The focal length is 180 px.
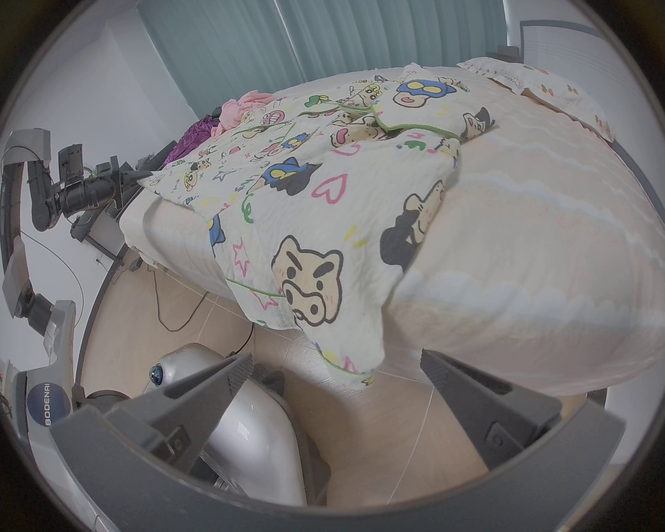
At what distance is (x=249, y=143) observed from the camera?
205 millimetres

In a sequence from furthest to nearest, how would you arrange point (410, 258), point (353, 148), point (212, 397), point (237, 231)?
point (237, 231) > point (353, 148) > point (410, 258) > point (212, 397)

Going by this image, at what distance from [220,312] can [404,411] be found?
69.6 centimetres

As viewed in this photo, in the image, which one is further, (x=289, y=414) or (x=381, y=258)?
(x=289, y=414)

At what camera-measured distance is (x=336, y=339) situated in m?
0.083

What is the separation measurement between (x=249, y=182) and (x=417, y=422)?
555 mm

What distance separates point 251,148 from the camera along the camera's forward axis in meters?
0.190

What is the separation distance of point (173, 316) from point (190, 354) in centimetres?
62.9

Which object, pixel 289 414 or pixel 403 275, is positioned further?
pixel 289 414

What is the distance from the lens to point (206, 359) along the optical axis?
0.277 metres

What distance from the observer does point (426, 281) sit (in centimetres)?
8.0

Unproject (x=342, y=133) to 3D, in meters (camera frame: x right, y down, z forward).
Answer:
(0.009, -0.107, 0.124)

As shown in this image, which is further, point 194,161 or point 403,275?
point 194,161

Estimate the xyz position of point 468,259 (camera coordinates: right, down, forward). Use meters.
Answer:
(0.066, -0.003, 0.074)

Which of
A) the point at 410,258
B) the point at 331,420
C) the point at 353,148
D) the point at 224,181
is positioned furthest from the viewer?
the point at 331,420

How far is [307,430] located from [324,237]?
0.514m

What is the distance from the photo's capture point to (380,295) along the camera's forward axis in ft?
0.278

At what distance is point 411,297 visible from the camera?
8.3 cm

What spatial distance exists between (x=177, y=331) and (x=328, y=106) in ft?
3.166

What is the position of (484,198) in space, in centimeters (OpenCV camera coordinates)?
(8.8, -3.9, 8.1)

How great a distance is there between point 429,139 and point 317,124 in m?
0.151

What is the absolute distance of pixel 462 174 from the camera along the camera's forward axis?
0.093 m

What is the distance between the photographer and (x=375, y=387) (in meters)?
0.396
